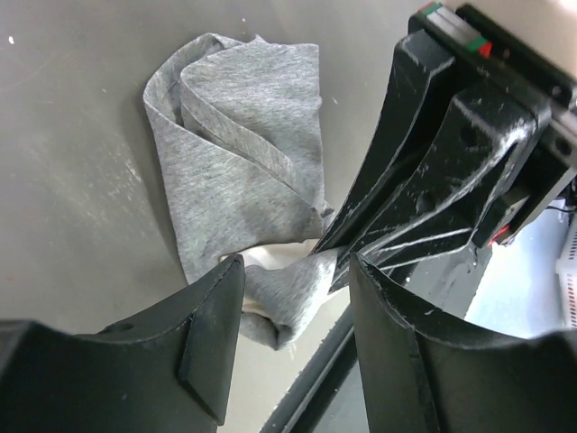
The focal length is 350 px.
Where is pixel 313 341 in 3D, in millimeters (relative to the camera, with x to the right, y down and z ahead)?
(13, 81, 229)

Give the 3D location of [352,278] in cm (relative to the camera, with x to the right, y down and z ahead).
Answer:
(2.3, 2.4, 14.0)

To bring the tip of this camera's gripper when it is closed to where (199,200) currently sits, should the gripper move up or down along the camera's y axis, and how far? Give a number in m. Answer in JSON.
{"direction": "up", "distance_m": 0.026}

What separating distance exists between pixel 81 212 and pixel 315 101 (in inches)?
5.11

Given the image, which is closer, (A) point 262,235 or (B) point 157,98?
(B) point 157,98

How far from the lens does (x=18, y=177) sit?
121 millimetres

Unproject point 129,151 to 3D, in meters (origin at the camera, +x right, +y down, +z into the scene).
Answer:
(-0.068, -0.028, 0.146)

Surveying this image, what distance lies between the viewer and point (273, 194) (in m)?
0.18

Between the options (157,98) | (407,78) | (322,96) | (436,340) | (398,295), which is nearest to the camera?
(436,340)

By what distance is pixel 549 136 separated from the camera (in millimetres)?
108

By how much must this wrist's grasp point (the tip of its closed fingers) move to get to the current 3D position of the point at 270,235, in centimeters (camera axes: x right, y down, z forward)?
(-1.3, -0.9, 3.7)

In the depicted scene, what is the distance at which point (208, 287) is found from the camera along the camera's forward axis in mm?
105

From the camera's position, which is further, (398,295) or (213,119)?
(213,119)

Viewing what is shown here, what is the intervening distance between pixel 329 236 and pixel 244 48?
0.335ft

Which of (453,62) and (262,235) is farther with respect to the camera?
(262,235)

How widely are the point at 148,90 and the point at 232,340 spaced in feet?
0.36

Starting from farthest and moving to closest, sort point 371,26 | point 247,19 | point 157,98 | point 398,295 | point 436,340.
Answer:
point 371,26, point 247,19, point 157,98, point 398,295, point 436,340

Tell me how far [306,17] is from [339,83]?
45 mm

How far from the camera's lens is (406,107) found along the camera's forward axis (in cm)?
12.9

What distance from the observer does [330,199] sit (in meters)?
0.23

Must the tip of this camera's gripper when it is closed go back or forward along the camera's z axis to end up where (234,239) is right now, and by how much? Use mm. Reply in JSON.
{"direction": "forward", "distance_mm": 24}

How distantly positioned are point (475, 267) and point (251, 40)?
1.103 feet

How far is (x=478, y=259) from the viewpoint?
1.287ft

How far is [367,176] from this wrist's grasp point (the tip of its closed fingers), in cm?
5.0

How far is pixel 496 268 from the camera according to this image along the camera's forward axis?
17.45 inches

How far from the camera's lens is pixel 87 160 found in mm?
136

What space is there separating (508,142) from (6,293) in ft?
0.56
